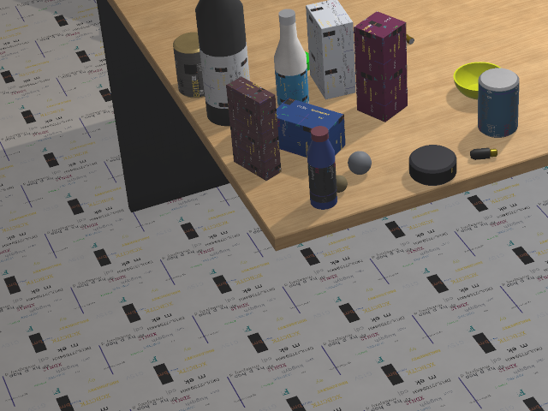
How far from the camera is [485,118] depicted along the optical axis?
2.90 metres

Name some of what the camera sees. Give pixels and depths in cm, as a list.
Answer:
- can (188, 65): 303.8 cm

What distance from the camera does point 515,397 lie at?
328.5 cm

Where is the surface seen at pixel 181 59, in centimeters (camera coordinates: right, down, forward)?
(-17.6, -28.0, 303.6)

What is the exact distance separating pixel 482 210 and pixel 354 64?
0.88 meters

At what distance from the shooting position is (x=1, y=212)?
3.90 m

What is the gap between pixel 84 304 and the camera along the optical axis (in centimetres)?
361.1

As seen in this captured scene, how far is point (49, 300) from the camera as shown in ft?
11.90

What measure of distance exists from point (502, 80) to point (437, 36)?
1.204ft

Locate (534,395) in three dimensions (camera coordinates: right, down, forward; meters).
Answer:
(0.541, 0.394, 3.287)

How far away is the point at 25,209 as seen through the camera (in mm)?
3910

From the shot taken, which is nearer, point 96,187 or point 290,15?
point 290,15

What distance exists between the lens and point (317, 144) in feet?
8.89

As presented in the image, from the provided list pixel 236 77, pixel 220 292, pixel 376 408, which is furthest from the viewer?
pixel 220 292

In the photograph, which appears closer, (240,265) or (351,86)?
(351,86)

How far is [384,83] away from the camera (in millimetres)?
2927

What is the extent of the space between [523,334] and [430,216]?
0.46 meters

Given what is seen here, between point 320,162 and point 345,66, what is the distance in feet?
1.19
